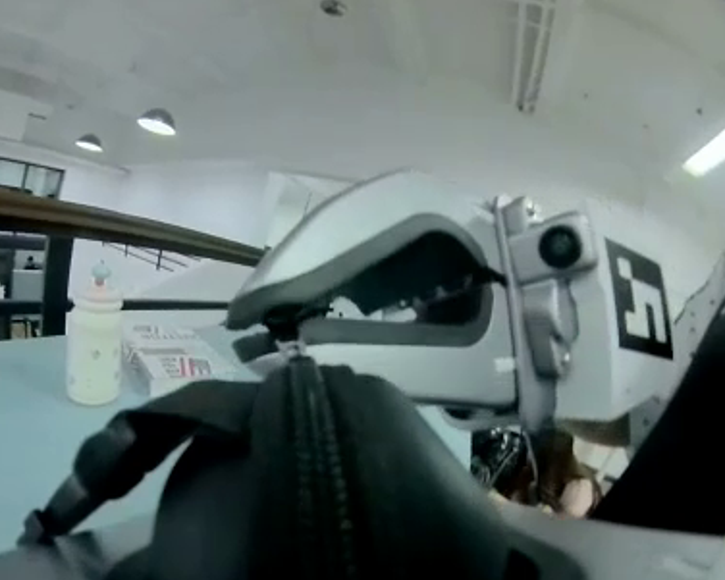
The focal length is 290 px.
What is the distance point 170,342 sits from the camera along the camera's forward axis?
523mm

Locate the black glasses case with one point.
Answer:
[315, 573]

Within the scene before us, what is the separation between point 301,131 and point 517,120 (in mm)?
2766

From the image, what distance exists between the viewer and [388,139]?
144.11 inches

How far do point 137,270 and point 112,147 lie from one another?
101.84 inches

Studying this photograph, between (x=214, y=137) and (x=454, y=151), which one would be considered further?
(x=214, y=137)

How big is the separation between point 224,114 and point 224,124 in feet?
0.49

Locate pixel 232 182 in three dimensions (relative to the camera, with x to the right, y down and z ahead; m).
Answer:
(-2.024, -1.784, 4.384)

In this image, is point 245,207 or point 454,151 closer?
point 454,151

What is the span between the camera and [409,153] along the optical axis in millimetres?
3617

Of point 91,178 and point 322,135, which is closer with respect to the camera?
point 322,135

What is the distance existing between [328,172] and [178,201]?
2.92 meters

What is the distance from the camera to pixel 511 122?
3209 millimetres

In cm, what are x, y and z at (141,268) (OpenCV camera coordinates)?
(-418.5, -57.4, 478.1)

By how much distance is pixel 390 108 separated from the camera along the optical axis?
3.59 meters

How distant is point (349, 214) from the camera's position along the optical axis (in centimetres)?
9.0

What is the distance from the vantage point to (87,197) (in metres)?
4.63

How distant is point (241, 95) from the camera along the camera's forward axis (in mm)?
3891
